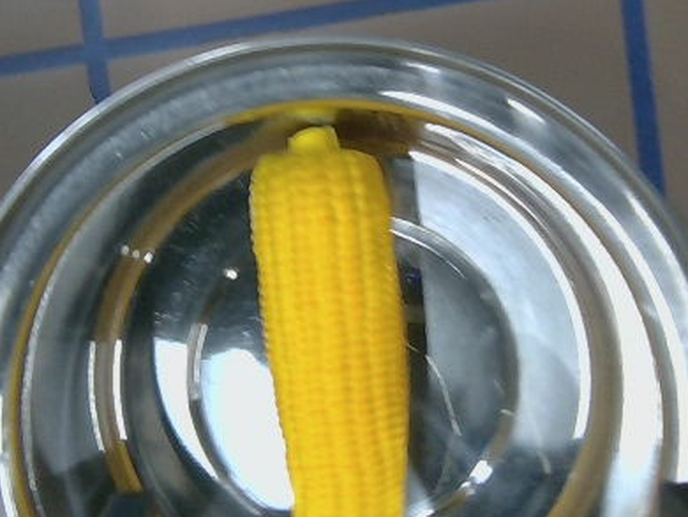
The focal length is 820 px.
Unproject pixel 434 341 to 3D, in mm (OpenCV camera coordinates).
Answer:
(36, 32, 324)

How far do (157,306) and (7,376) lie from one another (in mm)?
77

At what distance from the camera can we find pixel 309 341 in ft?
0.90

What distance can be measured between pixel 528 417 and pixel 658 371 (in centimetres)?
7.9

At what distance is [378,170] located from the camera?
0.932 ft

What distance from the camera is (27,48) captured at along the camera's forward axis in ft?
1.24

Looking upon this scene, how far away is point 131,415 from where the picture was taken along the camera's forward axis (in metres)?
0.32

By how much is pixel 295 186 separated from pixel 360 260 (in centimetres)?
3.3

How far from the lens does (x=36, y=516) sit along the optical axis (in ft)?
0.86

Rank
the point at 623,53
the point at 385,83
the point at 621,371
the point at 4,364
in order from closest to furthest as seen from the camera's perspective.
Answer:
the point at 385,83 → the point at 4,364 → the point at 621,371 → the point at 623,53

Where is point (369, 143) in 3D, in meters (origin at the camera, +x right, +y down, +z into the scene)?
(0.009, -0.042, 0.299)

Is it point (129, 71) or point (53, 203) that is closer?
point (53, 203)

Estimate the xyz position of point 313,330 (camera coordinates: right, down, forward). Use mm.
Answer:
(-10, 24, 272)

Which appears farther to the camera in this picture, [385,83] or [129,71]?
[129,71]

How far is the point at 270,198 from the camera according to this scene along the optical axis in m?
0.28

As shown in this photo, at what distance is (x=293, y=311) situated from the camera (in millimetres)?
274

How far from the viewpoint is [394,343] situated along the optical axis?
28.5 cm

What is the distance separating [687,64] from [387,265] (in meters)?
0.17

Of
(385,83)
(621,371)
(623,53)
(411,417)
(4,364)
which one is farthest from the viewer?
(623,53)

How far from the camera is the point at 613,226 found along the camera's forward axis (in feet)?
0.76

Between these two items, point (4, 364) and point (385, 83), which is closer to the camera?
point (385, 83)

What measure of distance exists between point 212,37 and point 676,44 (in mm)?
204
